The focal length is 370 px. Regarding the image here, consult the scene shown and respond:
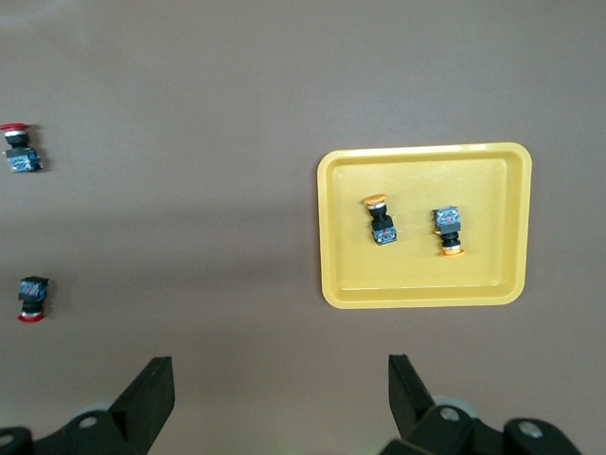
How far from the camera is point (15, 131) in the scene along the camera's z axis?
0.598 meters

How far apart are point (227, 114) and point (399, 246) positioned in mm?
363

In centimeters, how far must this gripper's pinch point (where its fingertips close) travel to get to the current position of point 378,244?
45.9

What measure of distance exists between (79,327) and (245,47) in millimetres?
590

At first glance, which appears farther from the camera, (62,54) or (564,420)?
(564,420)

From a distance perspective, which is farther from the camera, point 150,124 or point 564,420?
point 564,420

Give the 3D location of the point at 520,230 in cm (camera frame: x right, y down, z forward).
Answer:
(35.2, 0.3, 59.5)

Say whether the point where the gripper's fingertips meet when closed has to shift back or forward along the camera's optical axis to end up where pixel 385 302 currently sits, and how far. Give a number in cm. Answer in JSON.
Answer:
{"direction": "forward", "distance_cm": 45.6}

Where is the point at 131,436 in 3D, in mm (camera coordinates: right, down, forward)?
(-55, 65, 114)

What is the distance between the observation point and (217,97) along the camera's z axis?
597mm

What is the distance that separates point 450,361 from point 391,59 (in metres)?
0.530

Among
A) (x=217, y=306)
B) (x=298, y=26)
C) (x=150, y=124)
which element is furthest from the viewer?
(x=217, y=306)

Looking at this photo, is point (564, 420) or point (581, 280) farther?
point (564, 420)

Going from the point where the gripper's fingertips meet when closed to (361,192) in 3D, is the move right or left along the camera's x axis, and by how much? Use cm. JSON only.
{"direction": "right", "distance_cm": 10.4}

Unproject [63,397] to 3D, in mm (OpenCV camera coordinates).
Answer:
(-478, 334, 719)

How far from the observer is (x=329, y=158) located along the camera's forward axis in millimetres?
582

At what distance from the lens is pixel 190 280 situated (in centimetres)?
65.8

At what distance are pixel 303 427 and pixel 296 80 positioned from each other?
633 millimetres

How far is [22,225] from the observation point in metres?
0.655

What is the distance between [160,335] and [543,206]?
709 mm

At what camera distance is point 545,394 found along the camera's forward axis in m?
0.662

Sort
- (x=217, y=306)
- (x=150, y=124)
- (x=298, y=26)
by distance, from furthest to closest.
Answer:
(x=217, y=306), (x=150, y=124), (x=298, y=26)

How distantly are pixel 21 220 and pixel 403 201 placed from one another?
0.678 meters

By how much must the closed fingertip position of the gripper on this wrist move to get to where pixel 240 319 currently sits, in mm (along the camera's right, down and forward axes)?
(-108, 106, 504)

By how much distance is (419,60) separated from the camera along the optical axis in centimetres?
57.0

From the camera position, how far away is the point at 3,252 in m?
0.667

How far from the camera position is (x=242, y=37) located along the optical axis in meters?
0.578
